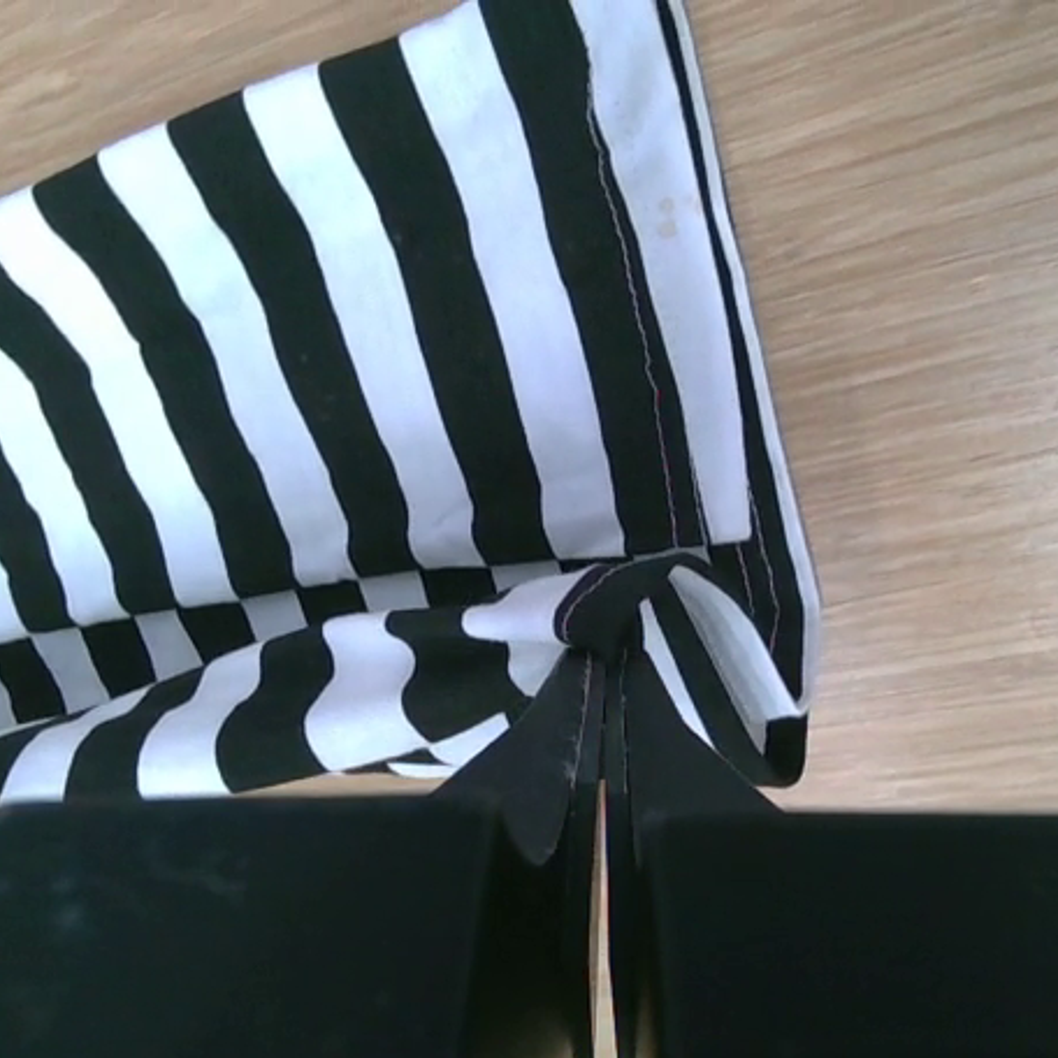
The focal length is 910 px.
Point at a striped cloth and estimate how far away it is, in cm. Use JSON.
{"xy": [332, 407], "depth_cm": 22.4}
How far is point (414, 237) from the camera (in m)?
0.207
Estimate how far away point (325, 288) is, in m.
0.215
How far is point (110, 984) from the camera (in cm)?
3.0
